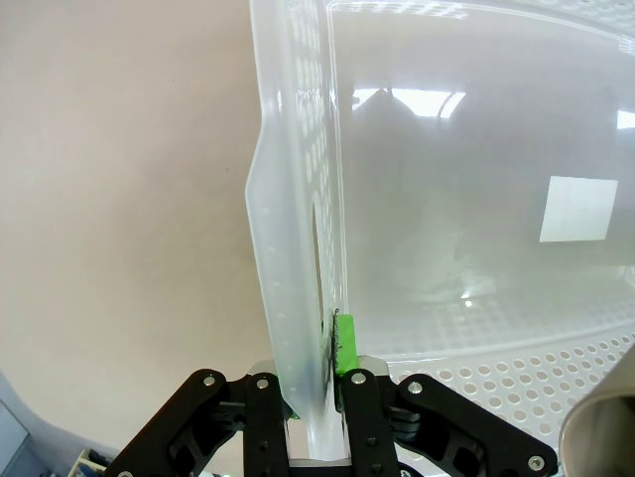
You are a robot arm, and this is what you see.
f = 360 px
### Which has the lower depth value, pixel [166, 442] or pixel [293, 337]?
In the depth comparison of pixel [166, 442] and pixel [293, 337], the closer one is pixel [166, 442].

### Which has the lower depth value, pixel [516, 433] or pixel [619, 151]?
In the depth comparison of pixel [516, 433] and pixel [619, 151], the closer one is pixel [516, 433].

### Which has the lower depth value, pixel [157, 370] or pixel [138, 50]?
In the depth comparison of pixel [157, 370] and pixel [138, 50], the closer one is pixel [138, 50].

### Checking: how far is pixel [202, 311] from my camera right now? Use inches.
From where the picture was taken, pixel [202, 311] is about 8.4 inches away.

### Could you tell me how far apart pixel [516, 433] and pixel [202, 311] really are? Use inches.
A string stretched from pixel [516, 433] to pixel [202, 311] would measure 7.4 inches.

